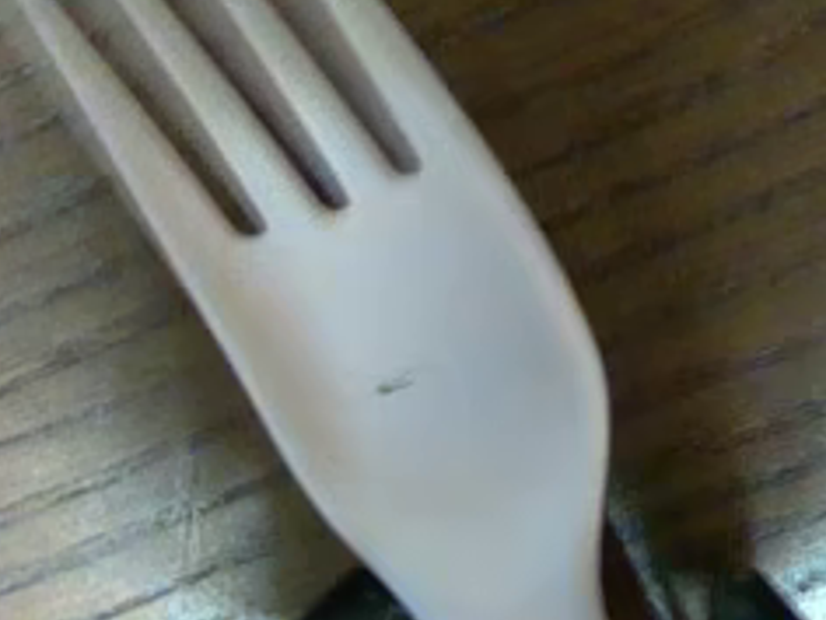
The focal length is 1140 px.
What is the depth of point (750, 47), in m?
0.080
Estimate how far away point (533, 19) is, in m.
0.080
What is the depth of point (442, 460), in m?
0.085
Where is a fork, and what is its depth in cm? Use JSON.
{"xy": [267, 120], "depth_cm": 8.0}
